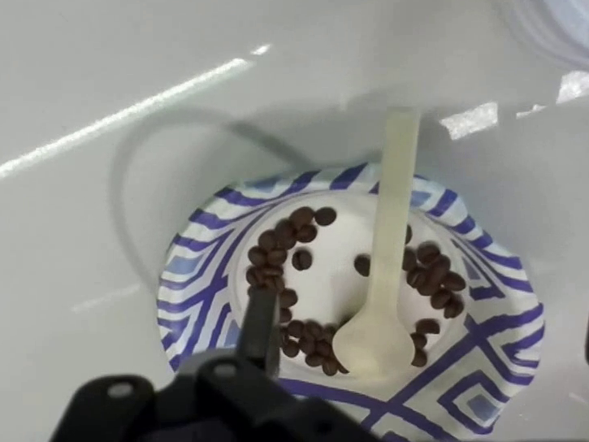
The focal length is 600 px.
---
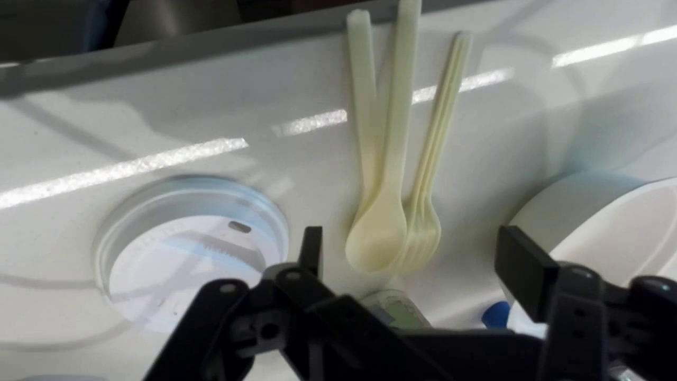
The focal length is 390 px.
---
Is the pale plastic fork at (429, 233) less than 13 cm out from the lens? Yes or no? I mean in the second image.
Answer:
no
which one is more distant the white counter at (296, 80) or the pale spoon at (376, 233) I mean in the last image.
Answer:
the pale spoon
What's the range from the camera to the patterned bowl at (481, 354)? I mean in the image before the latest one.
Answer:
24.9 cm
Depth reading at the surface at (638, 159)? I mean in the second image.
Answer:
28.7 cm
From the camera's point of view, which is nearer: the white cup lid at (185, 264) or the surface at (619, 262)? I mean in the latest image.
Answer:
the white cup lid at (185, 264)
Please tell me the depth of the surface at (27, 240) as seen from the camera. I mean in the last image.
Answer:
16.5 cm
